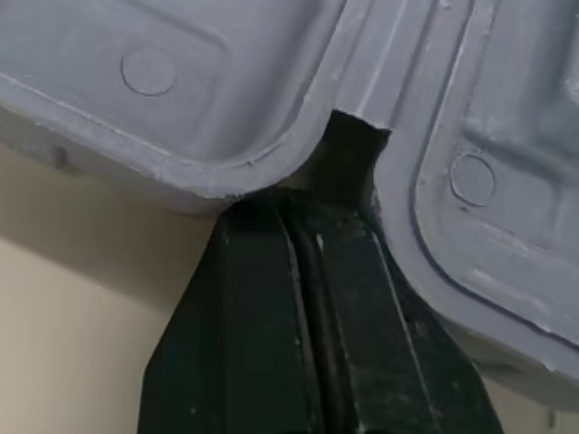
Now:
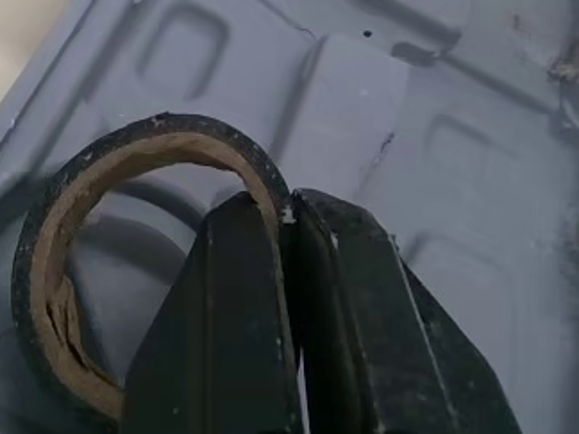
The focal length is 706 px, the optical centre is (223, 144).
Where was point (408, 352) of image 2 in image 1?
on the gripper
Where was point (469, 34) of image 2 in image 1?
out of view
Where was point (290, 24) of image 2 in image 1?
out of view
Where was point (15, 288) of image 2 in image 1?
out of view
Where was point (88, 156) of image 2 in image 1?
out of view
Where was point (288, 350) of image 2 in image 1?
on the gripper
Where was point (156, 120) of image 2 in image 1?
out of view
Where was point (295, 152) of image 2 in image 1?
out of view
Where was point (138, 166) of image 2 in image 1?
out of view
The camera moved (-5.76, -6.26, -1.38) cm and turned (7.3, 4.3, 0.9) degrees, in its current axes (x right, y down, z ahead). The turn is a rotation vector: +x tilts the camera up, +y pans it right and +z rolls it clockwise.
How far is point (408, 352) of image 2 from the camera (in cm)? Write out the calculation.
Same point in image 1: it moves with the camera, so can't triangulate
Depth ≈ 6.5 cm
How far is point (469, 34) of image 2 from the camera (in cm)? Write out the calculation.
Same point in image 1: out of view, so can't triangulate
Depth ≈ 16.0 cm
